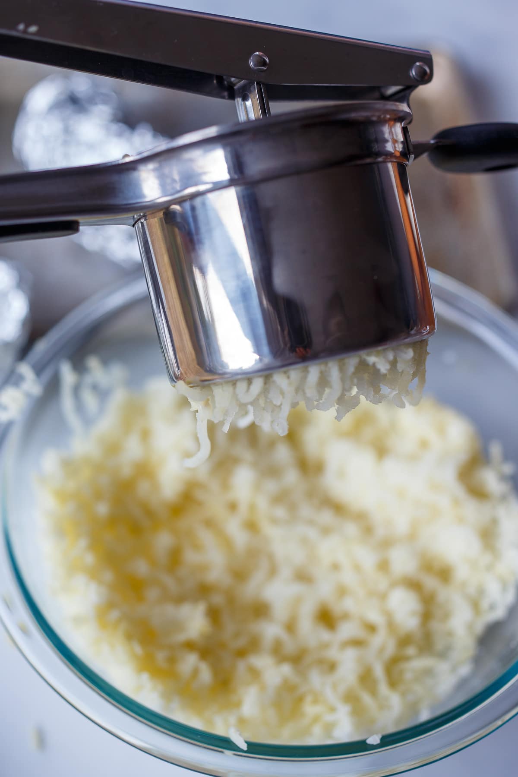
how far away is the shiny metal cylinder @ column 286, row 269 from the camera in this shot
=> Looks like 26.5 centimetres.
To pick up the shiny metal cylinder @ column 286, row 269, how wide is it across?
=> Somewhere near 7.8 centimetres.
